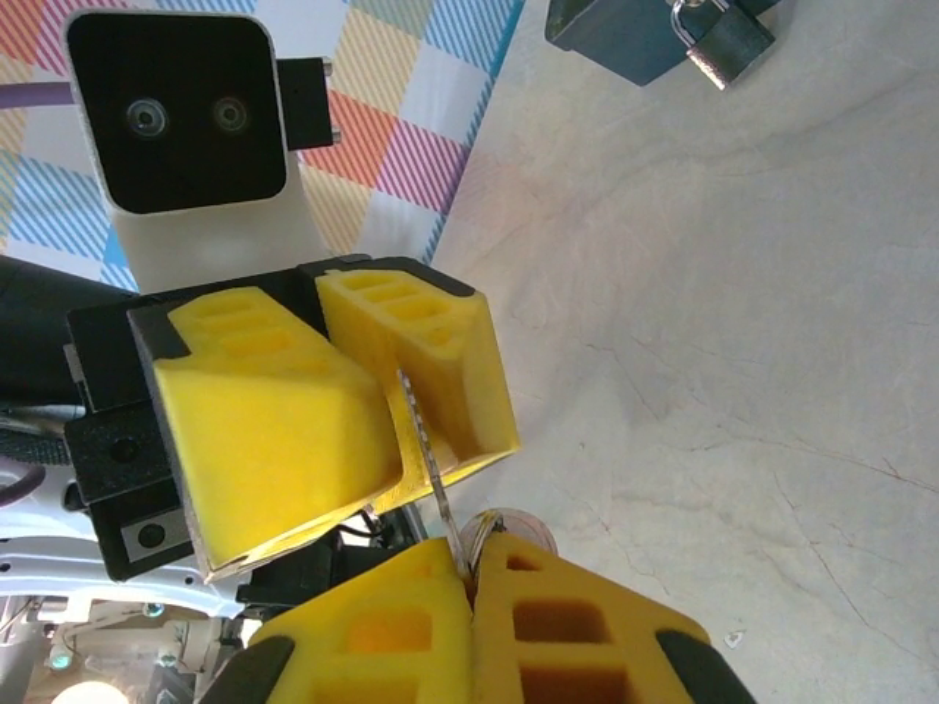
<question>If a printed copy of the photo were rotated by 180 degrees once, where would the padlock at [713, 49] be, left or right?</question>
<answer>Left</answer>
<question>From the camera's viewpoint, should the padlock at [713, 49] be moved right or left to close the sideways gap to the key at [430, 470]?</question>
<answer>Left</answer>
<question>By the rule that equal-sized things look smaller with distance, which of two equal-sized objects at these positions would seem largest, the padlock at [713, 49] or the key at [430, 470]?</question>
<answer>The key</answer>
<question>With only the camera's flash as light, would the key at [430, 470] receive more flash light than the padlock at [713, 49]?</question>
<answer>Yes</answer>
